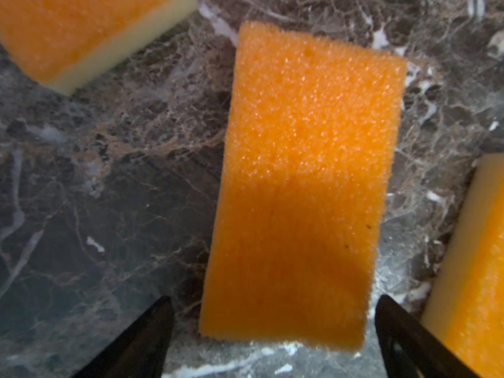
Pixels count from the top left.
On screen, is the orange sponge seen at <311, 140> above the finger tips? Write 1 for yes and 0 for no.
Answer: 1.
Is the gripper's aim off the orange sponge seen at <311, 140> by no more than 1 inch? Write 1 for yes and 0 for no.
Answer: 0
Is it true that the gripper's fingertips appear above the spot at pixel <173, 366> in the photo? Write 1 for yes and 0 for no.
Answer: 1.
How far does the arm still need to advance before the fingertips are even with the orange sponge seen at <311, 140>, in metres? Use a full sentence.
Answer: For the fingertips to be even with the orange sponge seen at <311, 140>, the arm must advance 0.023 metres.
